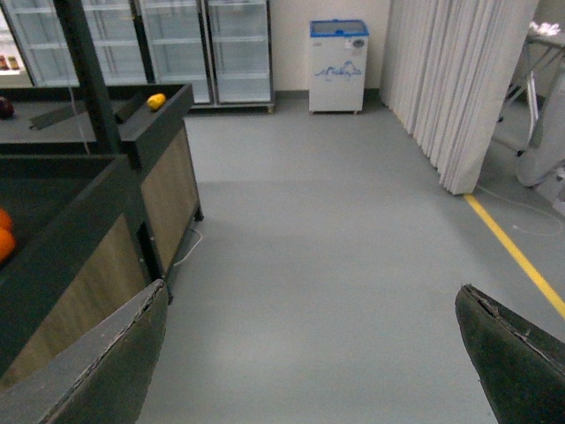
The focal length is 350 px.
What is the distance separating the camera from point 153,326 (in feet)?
0.29

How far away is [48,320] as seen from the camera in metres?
0.70

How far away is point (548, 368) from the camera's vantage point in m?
0.07

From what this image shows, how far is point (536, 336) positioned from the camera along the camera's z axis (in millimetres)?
76

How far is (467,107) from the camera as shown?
6.199 ft

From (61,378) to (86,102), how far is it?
103.7cm

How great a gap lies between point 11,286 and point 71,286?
7.07 inches

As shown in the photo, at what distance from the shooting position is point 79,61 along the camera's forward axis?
878 mm

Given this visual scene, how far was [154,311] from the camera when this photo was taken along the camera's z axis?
0.09 meters

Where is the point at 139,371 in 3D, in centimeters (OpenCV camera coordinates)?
(-3.4, 3.7, 8.4)

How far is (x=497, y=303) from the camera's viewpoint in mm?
89

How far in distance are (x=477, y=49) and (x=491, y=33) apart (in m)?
0.09

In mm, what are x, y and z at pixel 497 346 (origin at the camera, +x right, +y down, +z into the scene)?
(51, 31, 83)

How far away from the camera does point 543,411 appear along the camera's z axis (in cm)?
7.1

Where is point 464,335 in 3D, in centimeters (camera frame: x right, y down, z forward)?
(5.0, 3.3, 9.6)
